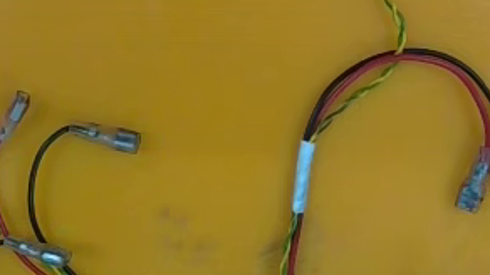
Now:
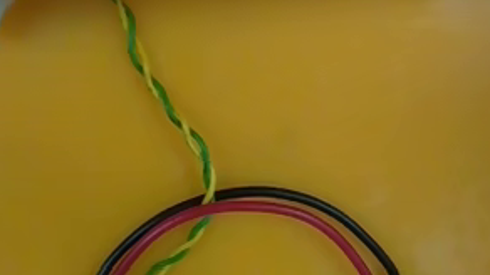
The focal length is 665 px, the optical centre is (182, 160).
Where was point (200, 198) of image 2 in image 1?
[394, 51]
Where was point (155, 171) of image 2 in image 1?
[369, 32]
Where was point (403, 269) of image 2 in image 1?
out of view
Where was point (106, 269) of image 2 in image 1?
[332, 87]
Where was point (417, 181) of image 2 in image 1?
out of view
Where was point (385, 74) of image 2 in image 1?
out of view
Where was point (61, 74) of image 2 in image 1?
out of view
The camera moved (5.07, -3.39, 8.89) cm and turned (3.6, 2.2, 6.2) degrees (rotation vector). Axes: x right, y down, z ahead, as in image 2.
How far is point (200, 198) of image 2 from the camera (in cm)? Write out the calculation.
Match in image 1: (394, 51)
Lens distortion: small
With the camera's turn undone = (394, 51) rotated by (-3.6, -2.2, -6.2) degrees = (354, 74)
Disparity in x = 354 − 200 = 154 px
Pixels from centre = 354 − 182 = 172 px
Depth = (focal length × move right − pixels from centre × move ahead) / disparity = (665 × 5.07 − 172 × 8.89) / 154 = (3371.55 − 1529.08) / 154 = 1842.47 / 154 = 12.0 cm
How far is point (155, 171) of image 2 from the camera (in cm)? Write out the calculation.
Match in image 1: (369, 32)
Lens distortion: small
With the camera's turn undone = (369, 32) rotated by (-3.6, -2.2, -6.2) degrees = (328, 58)
Disparity in x = 328 − 155 = 173 px
Pixels from centre = 328 − 182 = 146 px
Depth = (focal length × move right − pixels from centre × move ahead) / disparity = (665 × 5.07 − 146 × 8.89) / 173 = (3371.55 − 1297.94) / 173 = 2073.61 / 173 = 12.0 cm
